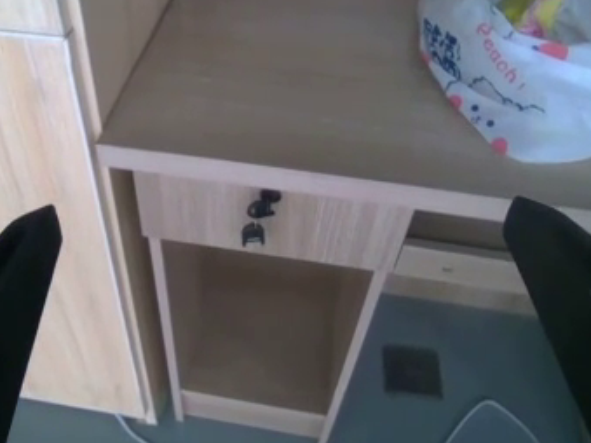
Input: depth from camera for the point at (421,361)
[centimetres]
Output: 107.3cm
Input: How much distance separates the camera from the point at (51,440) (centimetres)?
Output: 89.8cm
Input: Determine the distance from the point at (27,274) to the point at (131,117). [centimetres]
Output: 45.8cm
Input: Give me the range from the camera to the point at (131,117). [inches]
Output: 21.2in
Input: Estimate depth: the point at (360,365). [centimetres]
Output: 105.9cm
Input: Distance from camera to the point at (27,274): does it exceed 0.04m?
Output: Yep
